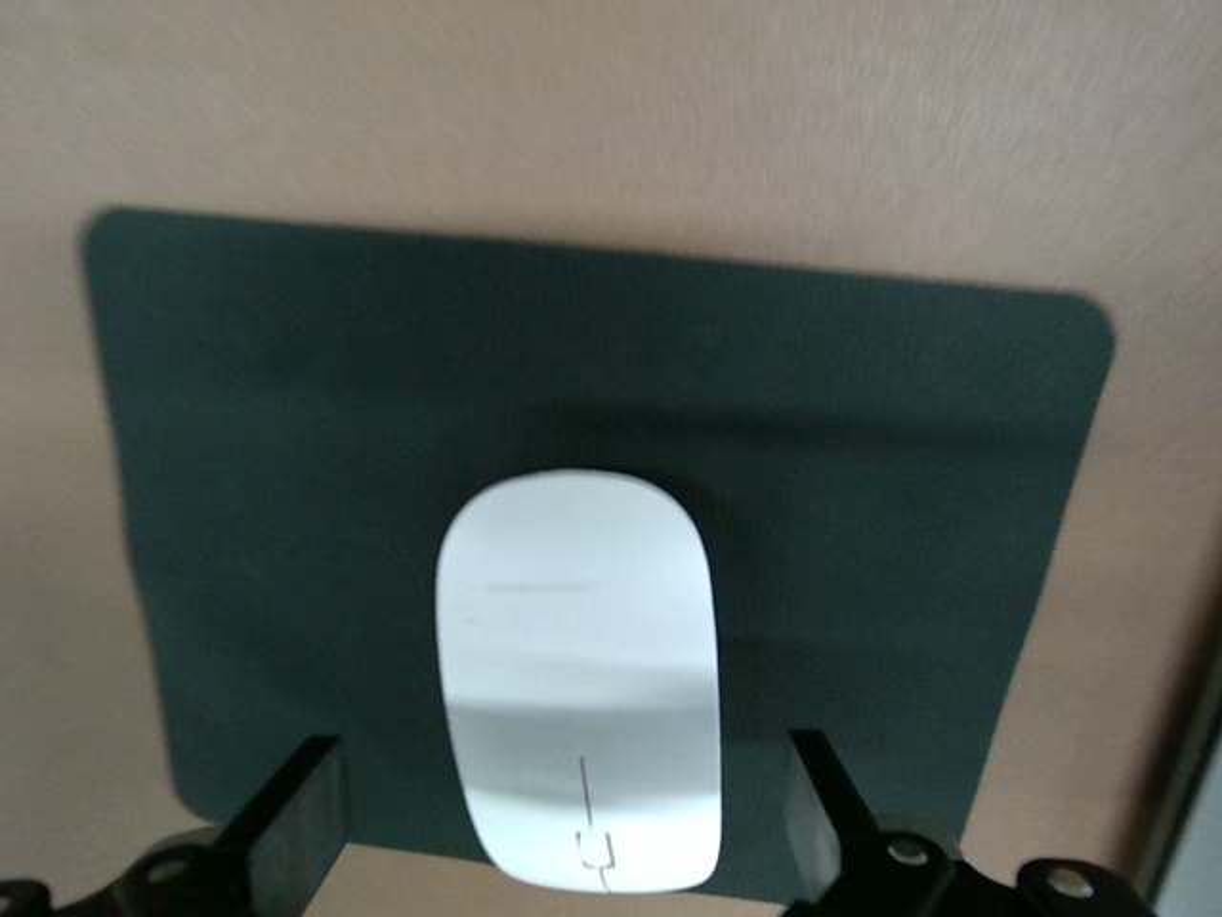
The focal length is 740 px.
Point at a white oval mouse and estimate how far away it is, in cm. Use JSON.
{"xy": [575, 591], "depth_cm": 15.1}
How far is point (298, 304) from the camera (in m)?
0.152
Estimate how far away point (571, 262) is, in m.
0.144
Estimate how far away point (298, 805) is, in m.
0.127
